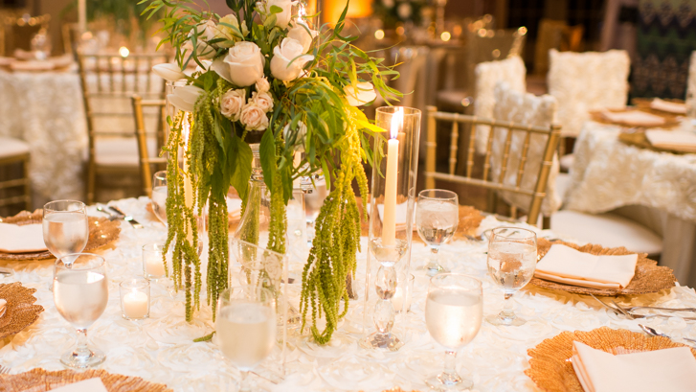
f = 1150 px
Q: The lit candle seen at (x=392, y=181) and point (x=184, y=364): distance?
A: A straight line from the lit candle seen at (x=392, y=181) to point (x=184, y=364) would be 40.5 centimetres long.
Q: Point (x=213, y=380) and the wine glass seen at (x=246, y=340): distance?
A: A straight line from point (x=213, y=380) to the wine glass seen at (x=246, y=340) would be 18.7 centimetres long.
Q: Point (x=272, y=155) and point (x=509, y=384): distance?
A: A straight line from point (x=272, y=155) to point (x=509, y=384) would be 45.7 centimetres long.
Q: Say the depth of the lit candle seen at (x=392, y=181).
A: The distance from the camera to the lit candle seen at (x=392, y=181) is 169.9 centimetres.
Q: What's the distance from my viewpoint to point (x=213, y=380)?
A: From where the picture was taken, point (x=213, y=380) is about 157.7 centimetres away.
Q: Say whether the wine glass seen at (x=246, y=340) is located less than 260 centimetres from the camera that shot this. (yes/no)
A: yes
